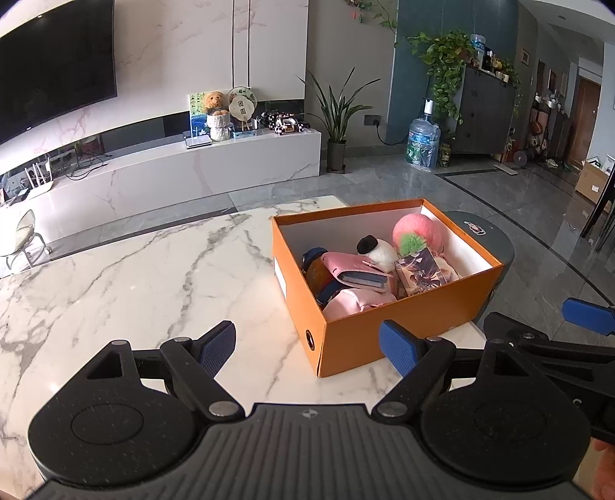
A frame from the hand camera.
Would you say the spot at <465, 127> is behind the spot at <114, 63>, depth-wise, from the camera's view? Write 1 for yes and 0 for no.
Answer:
1
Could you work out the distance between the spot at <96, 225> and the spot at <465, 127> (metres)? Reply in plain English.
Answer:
approx 2.92 m
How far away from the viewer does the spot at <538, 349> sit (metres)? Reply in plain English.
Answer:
Somewhere near 0.09 m.
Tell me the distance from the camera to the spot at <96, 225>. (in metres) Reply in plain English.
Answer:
Estimated at 1.32 m.
